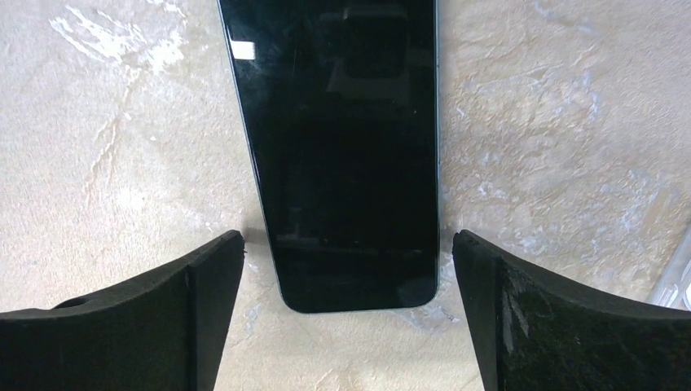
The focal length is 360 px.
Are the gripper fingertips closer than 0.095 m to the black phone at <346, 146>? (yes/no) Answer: Yes.
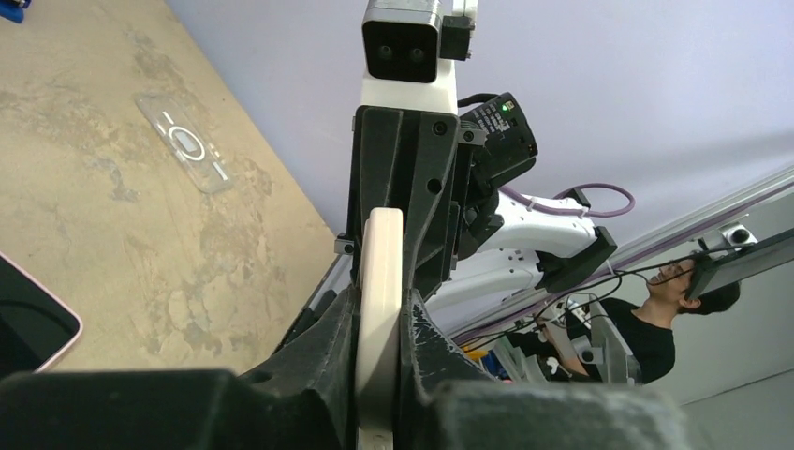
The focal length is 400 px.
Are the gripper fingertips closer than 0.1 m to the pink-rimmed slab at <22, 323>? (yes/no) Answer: No.
